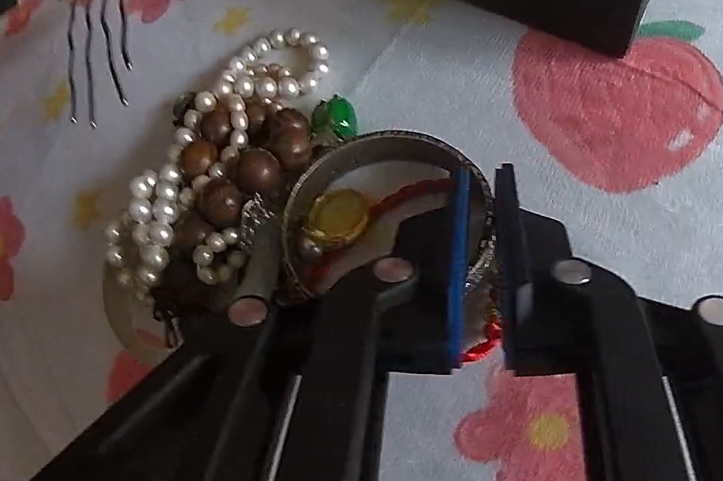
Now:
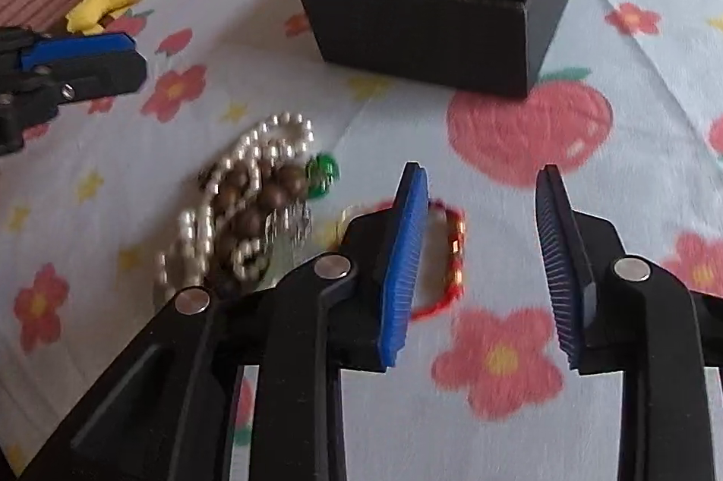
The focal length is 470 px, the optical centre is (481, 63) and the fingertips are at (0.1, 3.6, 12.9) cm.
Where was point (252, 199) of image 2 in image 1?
[231, 164]
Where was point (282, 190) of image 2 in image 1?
[272, 160]
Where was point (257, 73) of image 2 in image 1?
out of view
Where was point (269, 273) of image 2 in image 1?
[250, 272]
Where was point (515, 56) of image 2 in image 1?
out of view
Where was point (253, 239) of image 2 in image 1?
[225, 229]
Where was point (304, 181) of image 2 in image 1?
[305, 142]
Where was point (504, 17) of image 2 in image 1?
out of view
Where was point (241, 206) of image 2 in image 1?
[214, 175]
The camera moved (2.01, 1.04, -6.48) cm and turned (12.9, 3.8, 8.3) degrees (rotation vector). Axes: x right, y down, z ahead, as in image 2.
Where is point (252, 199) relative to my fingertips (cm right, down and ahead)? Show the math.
Match in image 1: (231, 164)
Lens distortion: significant, but it mostly cancels in the depth
With the camera's turn undone = (231, 164) rotated by (-12.9, -3.8, -8.3) degrees = (192, 333)
Disparity in y = 333 - 199 = 134 px
Pixels from centre = 333 - 63 = 270 px
Depth = (focal length * move down - pixels from centre * move ahead) / disparity = (470 * 1.04 - 270 * (-6.48)) / 134 = (488.8 - (-1749.6)) / 134 = 2238.4 / 134 = 16.7 cm
Right of the camera ~ -9.2 cm
Down from the camera ~ 5.5 cm
Offset = (right, down, depth) - fingertips = (-9.2, 5.5, 16.7) - (0.1, 3.6, 12.9) = (-9.3, 1.9, 3.8) cm
If I closed now, would that point be between the fingertips? no
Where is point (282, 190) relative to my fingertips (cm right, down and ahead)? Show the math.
Match in image 1: (272, 160)
Lens distortion: significant, but it mostly cancels in the depth
With the camera's turn undone = (272, 160) rotated by (-12.9, -3.8, -8.3) degrees = (240, 319)
Disparity in y = 319 - 190 = 129 px
Pixels from centre = 319 - 63 = 256 px
Depth = (focal length * move down - pixels from centre * move ahead) / disparity = (470 * 1.04 - 256 * (-6.48)) / 129 = (488.8 - (-1658.88)) / 129 = 2147.68 / 129 = 16.6 cm
Right of the camera ~ -7.8 cm
Down from the camera ~ 5.0 cm
Offset = (right, down, depth) - fingertips = (-7.8, 5.0, 16.6) - (0.1, 3.6, 12.9) = (-7.9, 1.4, 3.7) cm
If I closed now, would that point be between the fingertips? no
